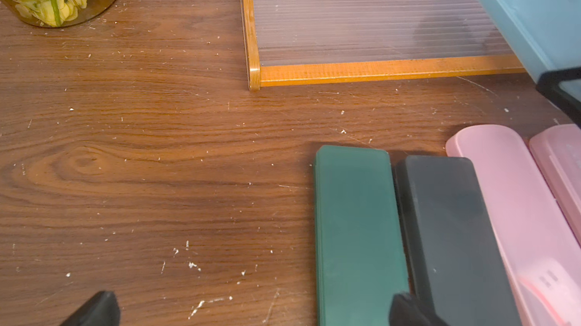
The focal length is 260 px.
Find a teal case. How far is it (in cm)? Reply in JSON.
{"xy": [360, 255], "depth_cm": 21.3}
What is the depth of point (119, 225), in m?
0.238
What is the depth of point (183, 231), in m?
0.239
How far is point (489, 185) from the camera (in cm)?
25.3
